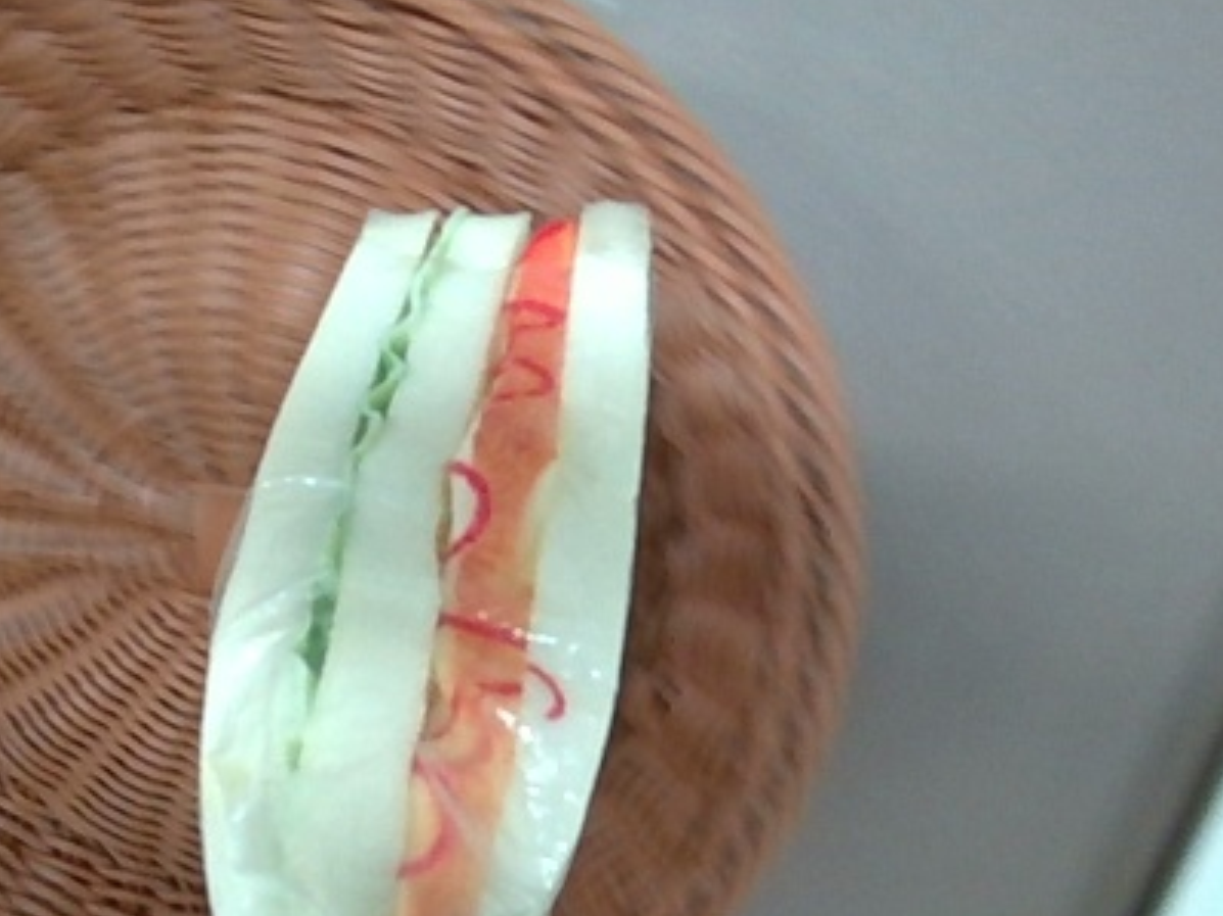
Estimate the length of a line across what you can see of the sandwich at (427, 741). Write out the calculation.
True span ~ 4.8 cm
Endpoints: (204, 714), (599, 763)
Span in pixels = sqrt((599 - 204)**2 + (763 - 714)**2) = 398 px
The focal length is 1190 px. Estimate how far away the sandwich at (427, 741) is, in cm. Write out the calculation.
Distance = focal length * true span / span in pixels = 1190 * 4.8 / 398 = 14.4 cm
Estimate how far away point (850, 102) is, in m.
0.282
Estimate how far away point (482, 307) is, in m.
0.172
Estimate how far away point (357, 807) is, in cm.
13.5
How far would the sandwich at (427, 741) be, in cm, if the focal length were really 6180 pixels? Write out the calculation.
Distance = focal length * true span / span in pixels = 6180 * 4.8 / 398 = 74.5 cm
